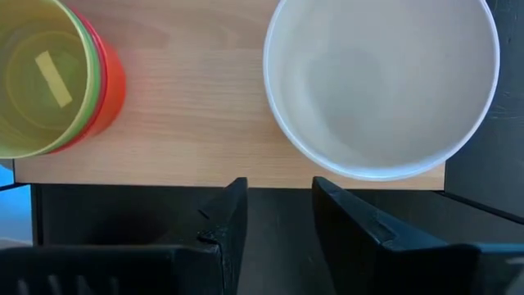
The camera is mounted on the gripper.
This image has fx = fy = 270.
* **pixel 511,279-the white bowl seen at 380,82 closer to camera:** pixel 511,279
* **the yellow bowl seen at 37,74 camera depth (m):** 0.219
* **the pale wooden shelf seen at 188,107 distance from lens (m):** 0.238
